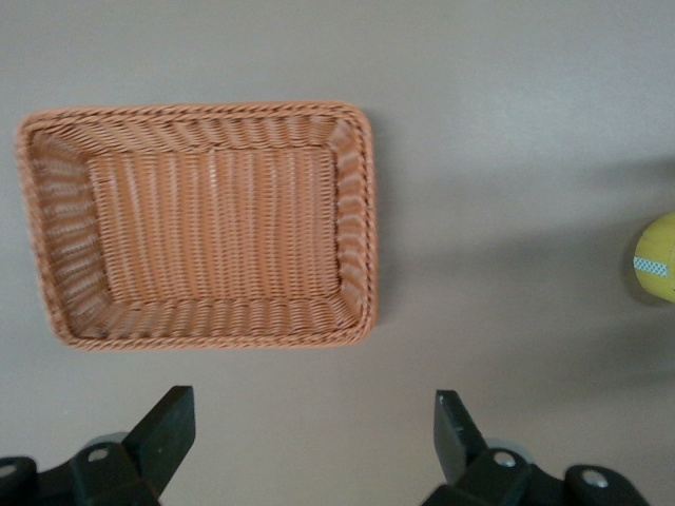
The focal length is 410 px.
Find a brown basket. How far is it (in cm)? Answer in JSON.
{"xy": [193, 226], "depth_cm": 46.3}
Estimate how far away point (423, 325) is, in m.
0.492
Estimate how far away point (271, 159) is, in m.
0.449
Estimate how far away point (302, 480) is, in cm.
52.8
